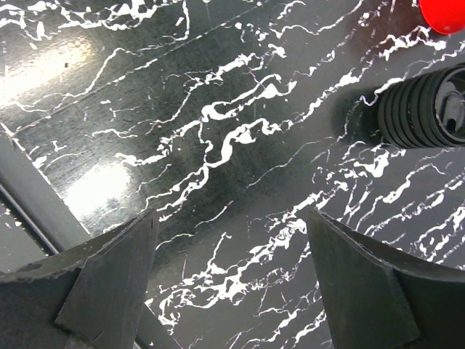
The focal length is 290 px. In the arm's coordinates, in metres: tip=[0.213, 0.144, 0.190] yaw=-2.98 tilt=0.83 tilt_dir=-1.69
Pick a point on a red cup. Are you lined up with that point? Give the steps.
Red cup: pixel (445, 14)
Spot straight below the gripper: (188, 181)
Gap right in the image ≈ 0.333 m
Gap up in the image ≈ 0.210 m
Image right, in the arm's axes = (cos(yaw), sin(yaw)) = (cos(-2.98), sin(-2.98)) = (-0.987, -0.161)
Image up, in the arm's axes = (-sin(yaw), cos(yaw)) = (0.161, -0.987)
Move = gap right × image right + gap up × image up = 0.333 × (-0.987, -0.161) + 0.210 × (0.161, -0.987) = (-0.295, -0.261) m
New position = tip + move = (0.213, 0.144) + (-0.295, -0.261) = (-0.082, -0.117) m
Distance to move = √((-0.295)² + (-0.261)²) = 0.394 m
Lined up (within 0.02 m)? 0.394 ≥ 0.02, so no
